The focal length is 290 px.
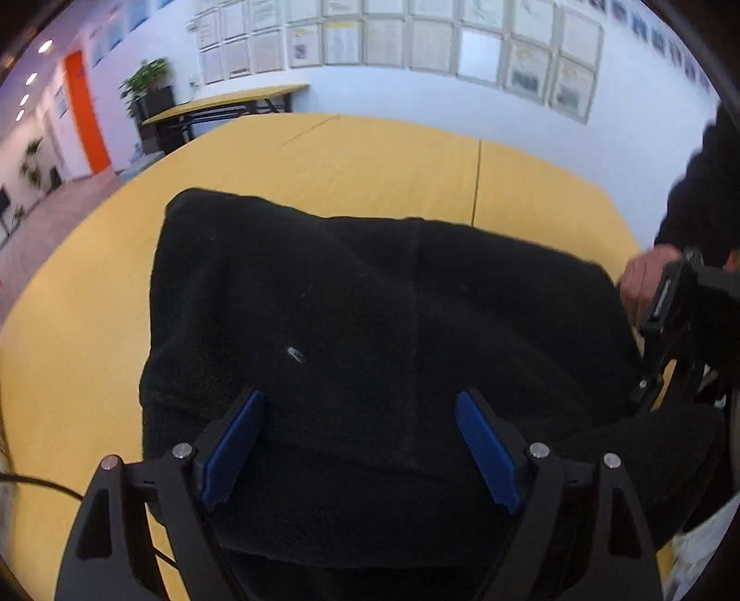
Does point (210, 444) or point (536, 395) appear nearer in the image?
point (210, 444)

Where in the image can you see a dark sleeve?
(698, 199)

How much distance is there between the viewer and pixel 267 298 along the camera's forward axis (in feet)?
0.466

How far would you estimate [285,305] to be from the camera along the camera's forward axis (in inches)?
5.56

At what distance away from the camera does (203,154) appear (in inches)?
16.00

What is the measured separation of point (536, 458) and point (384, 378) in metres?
0.074

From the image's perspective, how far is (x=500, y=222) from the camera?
0.257 metres

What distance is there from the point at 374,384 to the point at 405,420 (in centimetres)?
2.1

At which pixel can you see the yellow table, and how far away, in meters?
[371, 152], 0.361 meters

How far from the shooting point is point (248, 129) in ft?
1.568

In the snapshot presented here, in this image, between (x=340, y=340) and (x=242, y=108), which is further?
(x=242, y=108)

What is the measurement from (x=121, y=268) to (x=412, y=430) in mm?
306

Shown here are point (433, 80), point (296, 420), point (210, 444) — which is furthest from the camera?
point (433, 80)

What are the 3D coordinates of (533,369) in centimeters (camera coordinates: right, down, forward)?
(9.0, 2.9, 12.5)

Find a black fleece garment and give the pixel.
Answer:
[371,299]

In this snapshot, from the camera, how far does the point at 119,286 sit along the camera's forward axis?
0.660 ft

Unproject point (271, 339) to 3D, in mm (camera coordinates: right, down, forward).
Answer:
(-42, 12, 131)

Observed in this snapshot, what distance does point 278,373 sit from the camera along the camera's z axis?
123mm

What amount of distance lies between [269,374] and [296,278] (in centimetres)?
5.4

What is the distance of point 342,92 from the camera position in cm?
129.4
